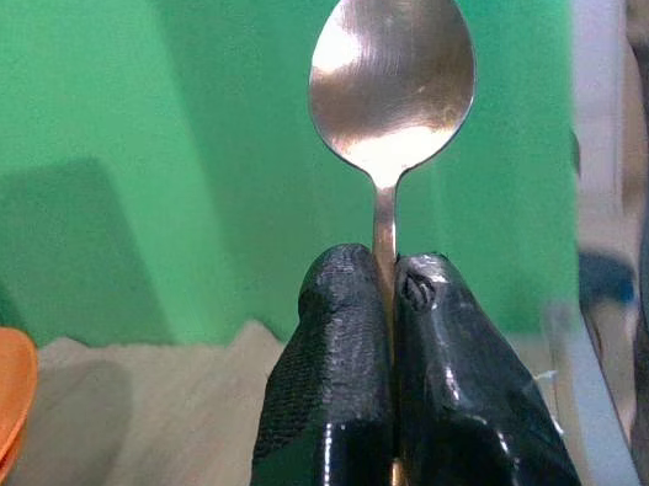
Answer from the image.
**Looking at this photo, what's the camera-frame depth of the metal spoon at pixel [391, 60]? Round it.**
11 cm

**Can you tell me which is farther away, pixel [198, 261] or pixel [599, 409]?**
Pixel [198, 261]

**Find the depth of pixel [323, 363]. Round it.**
6 cm

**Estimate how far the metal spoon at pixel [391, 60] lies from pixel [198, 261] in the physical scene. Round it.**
30 cm

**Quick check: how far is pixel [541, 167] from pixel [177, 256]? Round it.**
27 cm

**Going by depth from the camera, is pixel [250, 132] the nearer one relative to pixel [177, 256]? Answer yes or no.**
Yes

